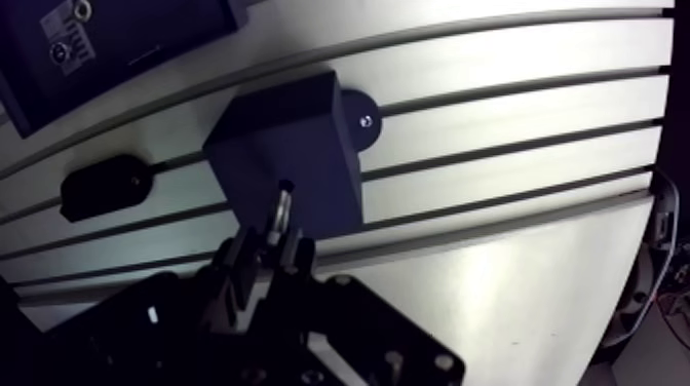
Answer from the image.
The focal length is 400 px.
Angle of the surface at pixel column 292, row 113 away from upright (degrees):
3
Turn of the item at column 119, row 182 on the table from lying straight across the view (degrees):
12
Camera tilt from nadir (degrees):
33
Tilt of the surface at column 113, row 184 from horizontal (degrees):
22
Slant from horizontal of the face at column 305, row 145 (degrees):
2
